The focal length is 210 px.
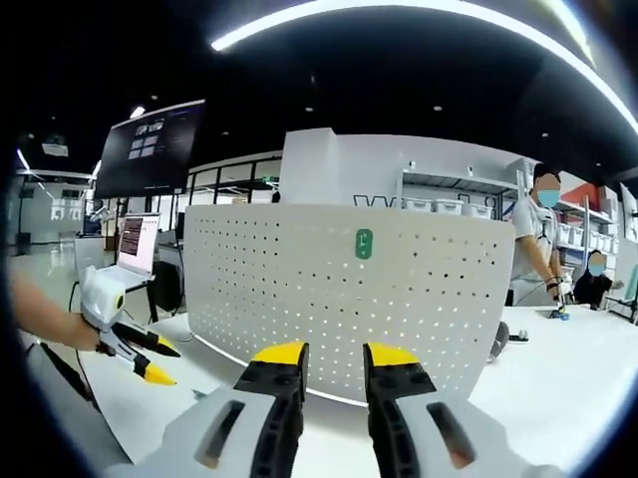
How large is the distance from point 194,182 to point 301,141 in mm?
3542

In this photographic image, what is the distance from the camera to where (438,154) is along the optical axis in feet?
8.036

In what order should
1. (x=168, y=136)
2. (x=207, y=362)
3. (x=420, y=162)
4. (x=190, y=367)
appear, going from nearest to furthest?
(x=190, y=367) < (x=207, y=362) < (x=168, y=136) < (x=420, y=162)

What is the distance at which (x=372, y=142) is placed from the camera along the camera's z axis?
272.6 cm

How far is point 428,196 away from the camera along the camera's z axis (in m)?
2.493

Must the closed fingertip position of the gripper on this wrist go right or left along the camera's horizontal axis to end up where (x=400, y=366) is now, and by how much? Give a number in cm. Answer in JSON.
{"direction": "right", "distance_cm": 1.9}

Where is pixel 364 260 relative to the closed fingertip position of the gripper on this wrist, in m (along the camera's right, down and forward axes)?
(0.040, -0.031, 0.187)

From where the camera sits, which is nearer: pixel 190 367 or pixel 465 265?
pixel 465 265

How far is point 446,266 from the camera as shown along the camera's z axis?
274 millimetres

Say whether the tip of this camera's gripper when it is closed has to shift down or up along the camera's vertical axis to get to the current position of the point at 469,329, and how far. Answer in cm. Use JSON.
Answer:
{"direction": "down", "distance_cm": 7.9}

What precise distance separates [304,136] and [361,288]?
307.4cm

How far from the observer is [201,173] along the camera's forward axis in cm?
446.2

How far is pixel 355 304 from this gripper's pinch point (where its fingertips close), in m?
0.199

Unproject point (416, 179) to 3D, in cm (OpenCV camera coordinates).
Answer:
(100.5, -75.9, 224.9)

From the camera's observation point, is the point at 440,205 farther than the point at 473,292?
Yes

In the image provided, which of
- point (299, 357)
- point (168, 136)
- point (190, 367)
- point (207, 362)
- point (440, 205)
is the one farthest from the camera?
point (440, 205)

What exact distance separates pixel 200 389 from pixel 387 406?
0.436 m

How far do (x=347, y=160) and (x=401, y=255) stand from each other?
2819 mm

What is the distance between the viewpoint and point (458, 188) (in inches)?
91.74

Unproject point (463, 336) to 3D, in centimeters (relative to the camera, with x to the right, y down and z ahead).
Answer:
(21.1, 14.6, 26.4)

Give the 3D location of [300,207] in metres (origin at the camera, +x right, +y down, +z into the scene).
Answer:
(-0.050, -0.061, 0.346)

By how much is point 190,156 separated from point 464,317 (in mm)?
816

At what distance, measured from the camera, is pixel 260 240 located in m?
0.375

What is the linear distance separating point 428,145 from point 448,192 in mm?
720

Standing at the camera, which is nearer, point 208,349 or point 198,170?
point 208,349

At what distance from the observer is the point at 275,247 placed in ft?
1.197

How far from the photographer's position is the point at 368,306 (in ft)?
1.032
